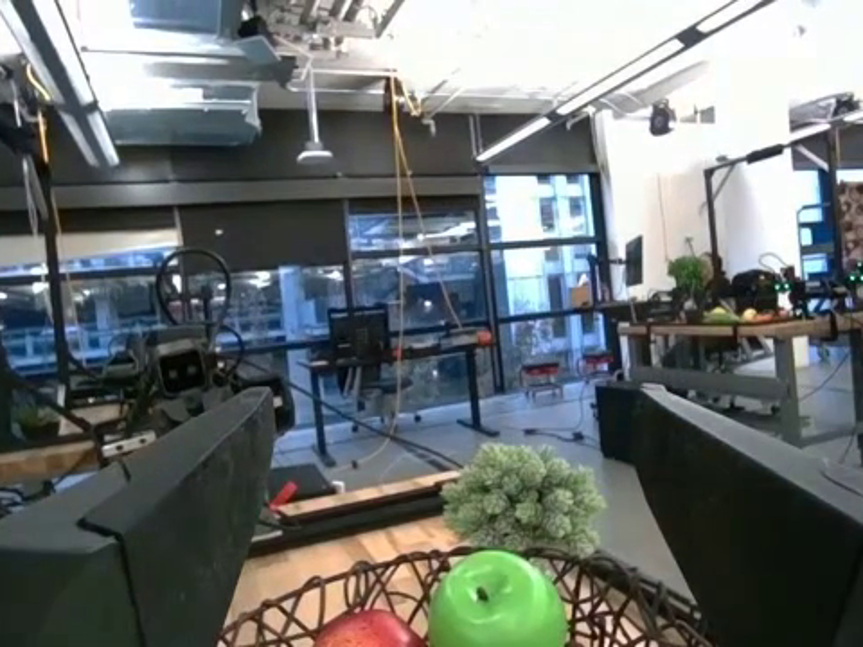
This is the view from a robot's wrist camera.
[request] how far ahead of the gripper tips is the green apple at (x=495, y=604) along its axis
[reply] approximately 6.0 inches
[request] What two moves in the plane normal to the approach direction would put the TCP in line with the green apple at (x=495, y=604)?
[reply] 1.5 inches to the right, 8.2 inches down
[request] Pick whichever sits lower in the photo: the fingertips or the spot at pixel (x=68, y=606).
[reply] the spot at pixel (x=68, y=606)
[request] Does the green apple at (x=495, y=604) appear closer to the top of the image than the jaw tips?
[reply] no
